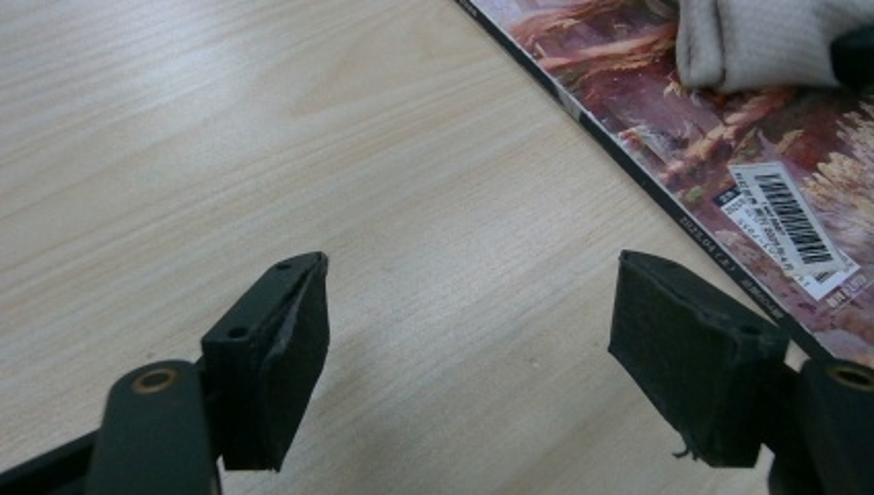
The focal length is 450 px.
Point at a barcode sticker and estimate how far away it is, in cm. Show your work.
Position in the image: (796, 242)
Opposite edges: (744, 165), (816, 274)
Apparent span = sqrt((816 - 744)**2 + (274 - 165)**2) = 131 px
Physical span ~ 3.9 cm
Depth = focal length * physical span / apparent span = 450 * 3.9 / 131 = 13.4 cm
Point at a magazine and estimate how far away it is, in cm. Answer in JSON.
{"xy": [751, 159], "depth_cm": 14.6}
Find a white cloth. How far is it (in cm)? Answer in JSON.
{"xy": [753, 44], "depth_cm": 15.3}
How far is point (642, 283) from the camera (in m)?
0.084
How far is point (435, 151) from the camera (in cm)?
15.3
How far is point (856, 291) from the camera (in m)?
0.125
